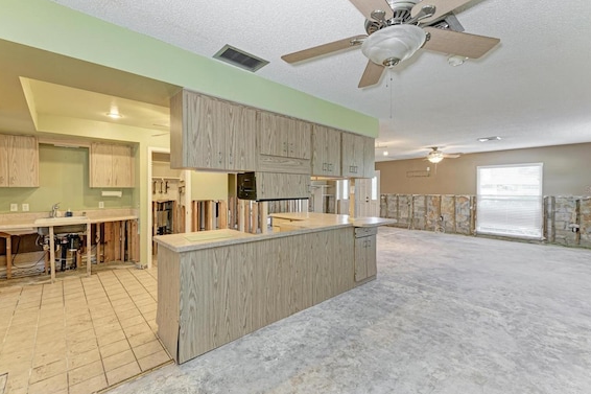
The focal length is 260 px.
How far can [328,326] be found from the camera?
2782 millimetres

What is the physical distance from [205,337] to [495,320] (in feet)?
9.93

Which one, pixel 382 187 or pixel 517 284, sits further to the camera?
pixel 382 187

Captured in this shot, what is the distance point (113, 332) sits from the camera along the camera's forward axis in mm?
2590

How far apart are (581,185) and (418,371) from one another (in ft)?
26.6

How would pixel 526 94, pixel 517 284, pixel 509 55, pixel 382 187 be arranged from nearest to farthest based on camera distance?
pixel 509 55, pixel 526 94, pixel 517 284, pixel 382 187

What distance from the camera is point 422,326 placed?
9.23 feet

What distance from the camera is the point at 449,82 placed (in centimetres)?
297

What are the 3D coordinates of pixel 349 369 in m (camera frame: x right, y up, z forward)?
(0.42, -1.35, 2.13)

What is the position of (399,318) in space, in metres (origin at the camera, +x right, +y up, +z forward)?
(1.14, -1.33, 2.99)

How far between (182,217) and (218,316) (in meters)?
4.01

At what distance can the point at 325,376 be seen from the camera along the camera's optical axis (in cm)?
204

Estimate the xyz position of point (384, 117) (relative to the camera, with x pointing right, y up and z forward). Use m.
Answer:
(1.48, 1.33, 4.41)

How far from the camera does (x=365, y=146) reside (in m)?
4.26

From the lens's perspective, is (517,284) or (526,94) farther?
(517,284)

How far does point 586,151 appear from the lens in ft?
22.5

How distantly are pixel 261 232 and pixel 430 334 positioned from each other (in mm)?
1936

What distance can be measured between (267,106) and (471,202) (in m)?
8.23

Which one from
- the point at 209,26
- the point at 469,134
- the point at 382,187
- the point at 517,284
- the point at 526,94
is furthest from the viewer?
the point at 382,187

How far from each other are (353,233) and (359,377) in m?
1.96

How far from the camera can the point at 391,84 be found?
3.03 m

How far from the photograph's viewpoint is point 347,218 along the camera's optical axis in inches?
163

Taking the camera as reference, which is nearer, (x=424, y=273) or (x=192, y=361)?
(x=192, y=361)
